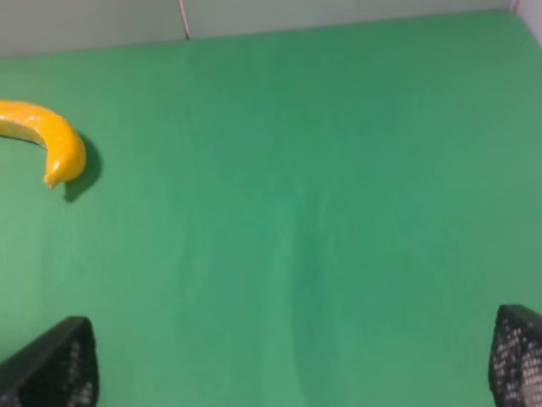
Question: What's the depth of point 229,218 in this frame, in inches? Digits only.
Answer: 17.9

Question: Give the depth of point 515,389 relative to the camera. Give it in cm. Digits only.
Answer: 10.8

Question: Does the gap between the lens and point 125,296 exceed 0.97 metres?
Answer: no

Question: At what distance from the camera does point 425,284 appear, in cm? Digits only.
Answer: 40.4

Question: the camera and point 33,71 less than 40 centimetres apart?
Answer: no

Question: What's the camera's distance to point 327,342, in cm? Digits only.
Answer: 37.6

